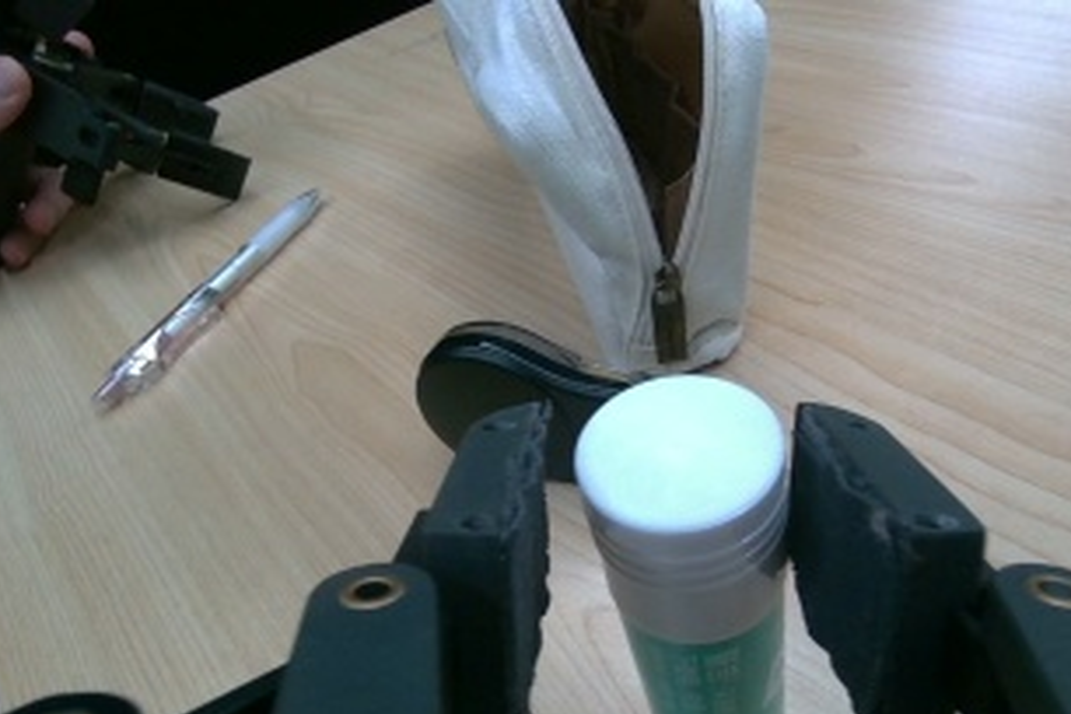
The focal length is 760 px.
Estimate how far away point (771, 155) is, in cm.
33.0
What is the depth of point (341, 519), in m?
0.225
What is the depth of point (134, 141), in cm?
34.7
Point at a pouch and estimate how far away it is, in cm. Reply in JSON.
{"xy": [617, 82], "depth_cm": 29.9}
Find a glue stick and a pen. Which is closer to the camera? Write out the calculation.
Glue stick: pixel (677, 460), depth: about 8.7 cm
Pen: pixel (148, 358), depth: about 29.0 cm
Compare the depths: 8.7 < 29.0
Closer to the camera: glue stick
